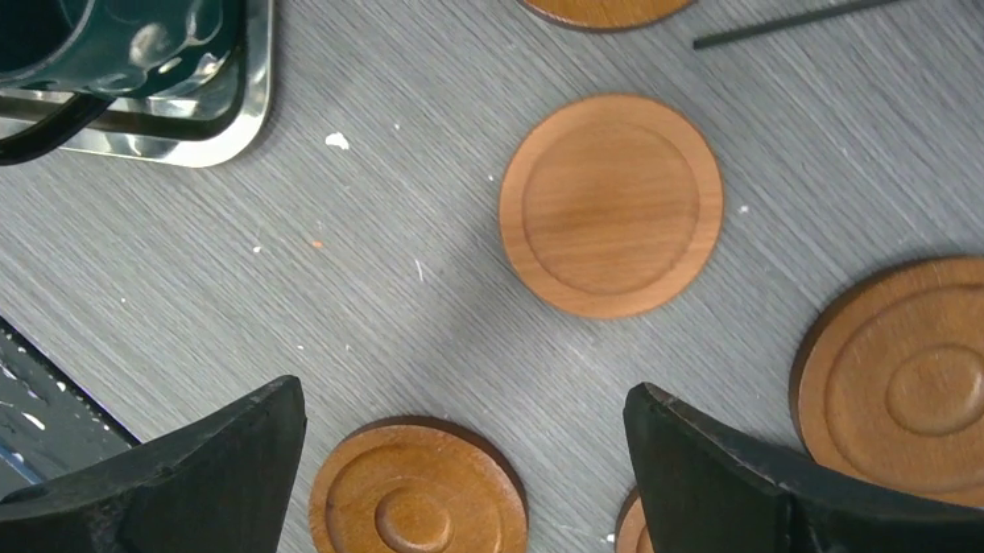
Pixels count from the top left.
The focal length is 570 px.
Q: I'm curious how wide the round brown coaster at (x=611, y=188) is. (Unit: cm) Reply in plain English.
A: Width-wise, the round brown coaster at (x=611, y=188) comes in at 8.8 cm.
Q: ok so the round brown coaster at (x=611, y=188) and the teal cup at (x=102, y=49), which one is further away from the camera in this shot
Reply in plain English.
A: In terms of distance to the camera, between the round brown coaster at (x=611, y=188) and the teal cup at (x=102, y=49) the larger belongs to the round brown coaster.
